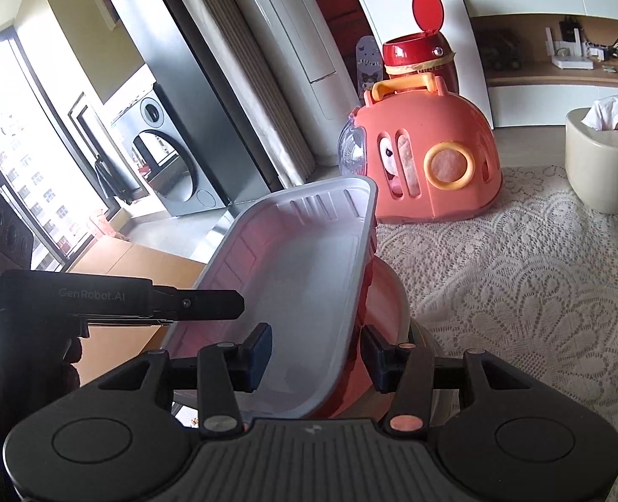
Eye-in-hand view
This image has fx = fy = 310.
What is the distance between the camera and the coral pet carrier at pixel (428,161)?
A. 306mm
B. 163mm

A

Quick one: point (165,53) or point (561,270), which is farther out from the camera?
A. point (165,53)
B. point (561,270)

A

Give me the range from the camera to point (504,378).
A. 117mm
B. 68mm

B

